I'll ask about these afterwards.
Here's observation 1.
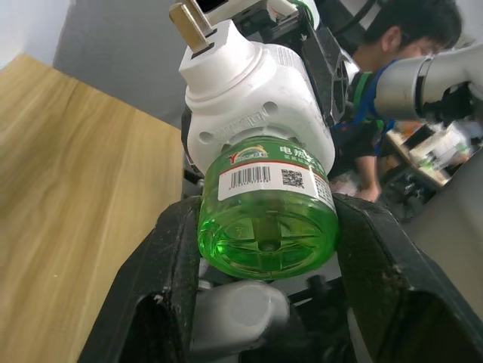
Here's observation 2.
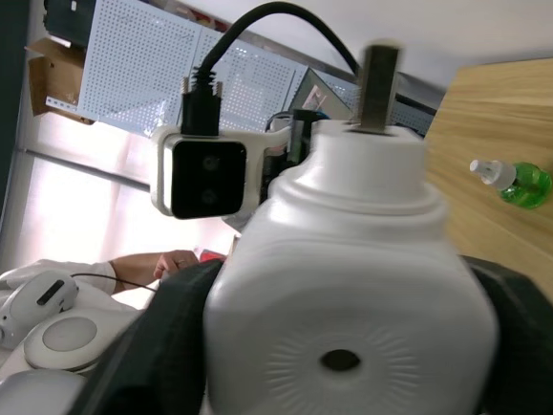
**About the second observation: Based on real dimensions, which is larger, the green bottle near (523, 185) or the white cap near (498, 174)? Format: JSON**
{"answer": "green bottle"}

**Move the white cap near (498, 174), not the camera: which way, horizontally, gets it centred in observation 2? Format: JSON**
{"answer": "left"}

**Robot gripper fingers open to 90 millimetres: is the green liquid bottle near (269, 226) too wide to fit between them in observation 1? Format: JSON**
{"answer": false}

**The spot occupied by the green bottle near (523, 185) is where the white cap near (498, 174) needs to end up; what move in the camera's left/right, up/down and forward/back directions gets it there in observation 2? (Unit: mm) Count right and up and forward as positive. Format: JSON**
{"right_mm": 26, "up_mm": -11, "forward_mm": 0}

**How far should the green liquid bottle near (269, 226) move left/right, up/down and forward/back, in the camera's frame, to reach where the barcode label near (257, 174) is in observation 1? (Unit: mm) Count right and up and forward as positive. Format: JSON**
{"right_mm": -3, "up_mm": 14, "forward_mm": -1}

